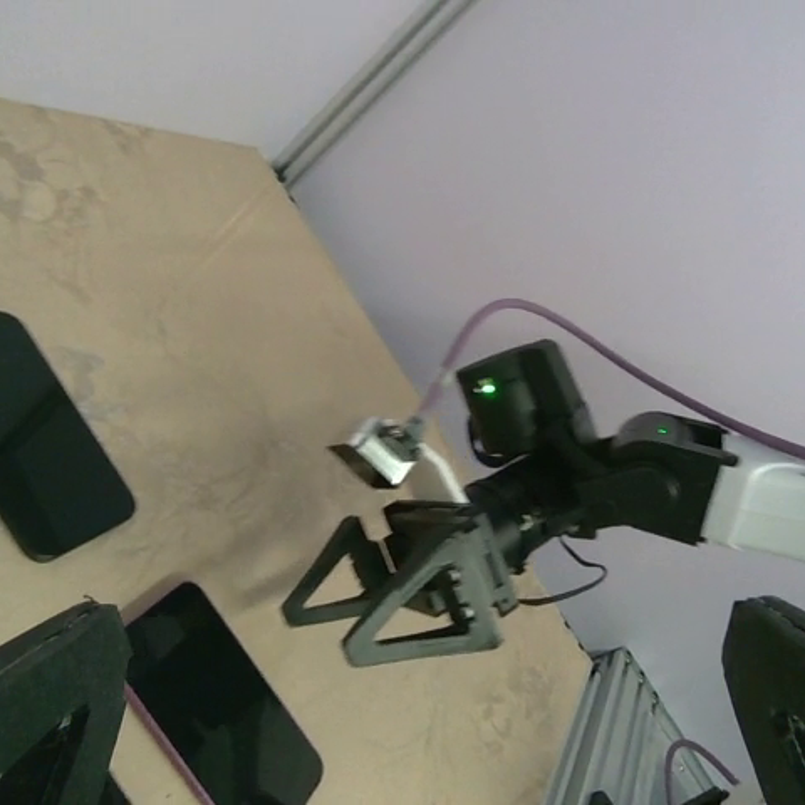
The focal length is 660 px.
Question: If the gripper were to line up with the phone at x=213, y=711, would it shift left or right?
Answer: left

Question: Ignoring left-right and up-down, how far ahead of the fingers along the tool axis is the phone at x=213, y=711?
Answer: 17.9 cm

